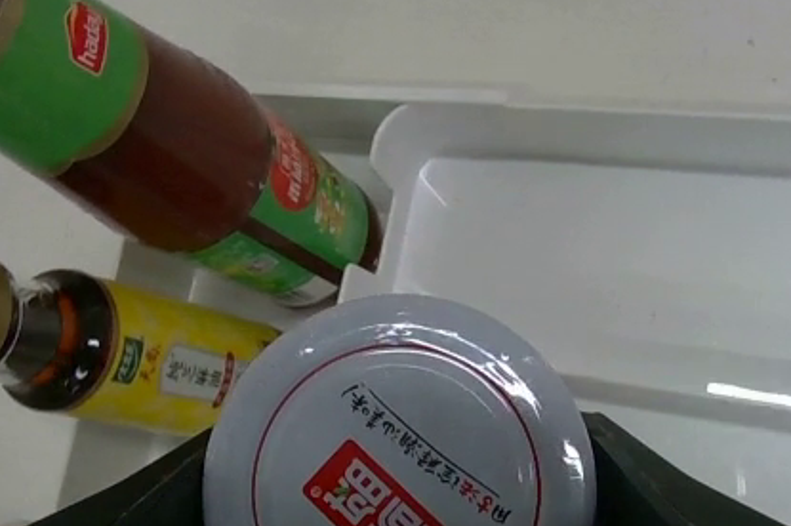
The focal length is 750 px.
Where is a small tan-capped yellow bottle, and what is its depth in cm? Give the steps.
Pixel: (84, 347)
Opposite edges: (28, 405), (57, 271)
Apparent span = sqrt((57 - 28)^2 + (405 - 271)^2) = 137 px
Actual span: about 3.4 cm
Distance = focal length * actual span / apparent span = 750 * 3.4 / 137 = 18.6 cm
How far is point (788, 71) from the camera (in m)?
0.247
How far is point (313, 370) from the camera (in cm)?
11.2
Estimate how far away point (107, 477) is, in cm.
27.5
